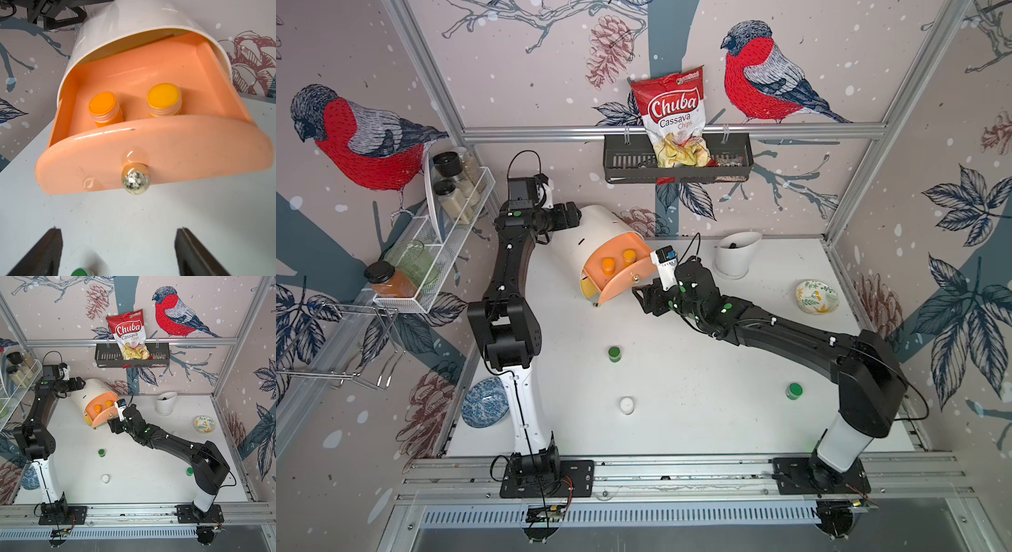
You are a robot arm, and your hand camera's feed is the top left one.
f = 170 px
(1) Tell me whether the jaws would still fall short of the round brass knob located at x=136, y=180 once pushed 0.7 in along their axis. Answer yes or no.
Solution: Yes.
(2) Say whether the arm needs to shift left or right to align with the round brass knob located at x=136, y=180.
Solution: I'd say right.
